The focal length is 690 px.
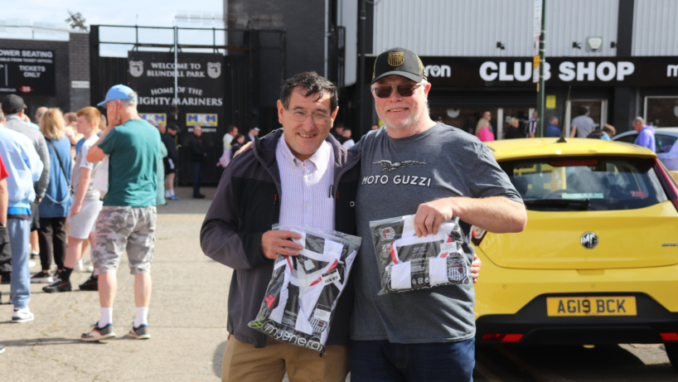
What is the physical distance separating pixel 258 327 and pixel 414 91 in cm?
107

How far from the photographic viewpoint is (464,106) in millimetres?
19438

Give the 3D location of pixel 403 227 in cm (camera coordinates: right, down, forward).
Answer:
(23, 13, 244)

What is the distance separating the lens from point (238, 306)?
2.79 m

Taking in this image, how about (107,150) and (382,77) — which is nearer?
(382,77)

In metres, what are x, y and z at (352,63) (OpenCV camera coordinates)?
(0.38, -3.54, 19.20)

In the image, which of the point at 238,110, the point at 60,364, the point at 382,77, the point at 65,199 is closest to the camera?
the point at 382,77

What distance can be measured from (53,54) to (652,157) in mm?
29673

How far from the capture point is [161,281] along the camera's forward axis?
7.71 metres

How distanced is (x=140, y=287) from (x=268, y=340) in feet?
10.3

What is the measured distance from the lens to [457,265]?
96.5 inches

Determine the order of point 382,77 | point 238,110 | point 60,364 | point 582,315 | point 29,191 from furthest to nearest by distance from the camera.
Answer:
point 238,110
point 29,191
point 60,364
point 582,315
point 382,77

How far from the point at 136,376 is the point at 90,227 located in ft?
10.0

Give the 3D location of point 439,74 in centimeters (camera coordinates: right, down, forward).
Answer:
(274, -318, 1884)

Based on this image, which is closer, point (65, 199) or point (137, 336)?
point (137, 336)

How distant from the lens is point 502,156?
4.45 meters

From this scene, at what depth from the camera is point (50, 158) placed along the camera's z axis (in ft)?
25.0

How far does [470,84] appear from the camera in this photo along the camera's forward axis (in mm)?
18938

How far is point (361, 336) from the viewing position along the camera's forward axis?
8.60 feet

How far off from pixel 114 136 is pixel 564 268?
3.48 m

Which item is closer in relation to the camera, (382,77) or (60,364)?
(382,77)

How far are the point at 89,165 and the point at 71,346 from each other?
6.53 ft

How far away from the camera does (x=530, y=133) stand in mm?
16109
